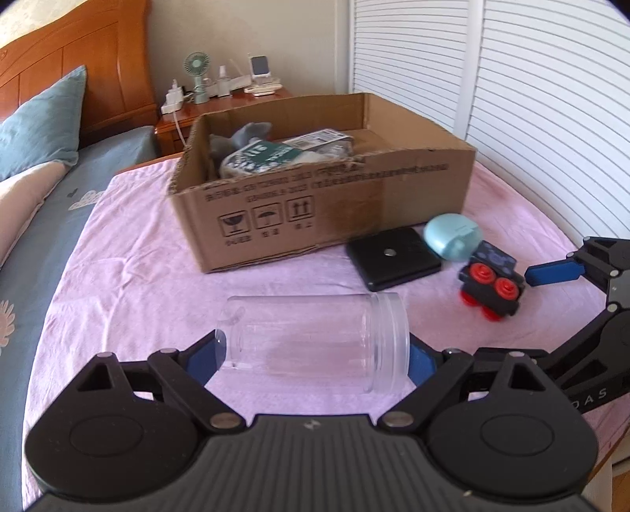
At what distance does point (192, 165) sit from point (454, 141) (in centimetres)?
24.7

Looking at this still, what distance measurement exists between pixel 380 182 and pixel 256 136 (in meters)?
0.159

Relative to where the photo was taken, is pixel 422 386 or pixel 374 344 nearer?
pixel 422 386

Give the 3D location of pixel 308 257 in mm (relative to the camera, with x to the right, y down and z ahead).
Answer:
(-2, -5, 237)

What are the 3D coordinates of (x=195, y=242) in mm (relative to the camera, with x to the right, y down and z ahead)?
(-84, -16, 201)

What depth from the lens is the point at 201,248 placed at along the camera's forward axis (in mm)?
207

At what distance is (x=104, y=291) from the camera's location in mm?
216

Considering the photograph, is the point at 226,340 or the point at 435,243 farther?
the point at 435,243

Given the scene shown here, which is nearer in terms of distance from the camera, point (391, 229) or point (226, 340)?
point (226, 340)

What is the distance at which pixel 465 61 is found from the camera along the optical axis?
487mm

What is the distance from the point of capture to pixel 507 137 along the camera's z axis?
47.0cm

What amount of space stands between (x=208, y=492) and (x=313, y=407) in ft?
0.409

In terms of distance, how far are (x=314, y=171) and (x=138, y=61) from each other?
1.033m

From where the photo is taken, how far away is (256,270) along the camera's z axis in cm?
22.9

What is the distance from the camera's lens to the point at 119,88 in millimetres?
744

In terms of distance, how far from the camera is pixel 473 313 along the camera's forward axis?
0.191 metres

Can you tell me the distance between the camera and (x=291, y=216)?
8.32 inches
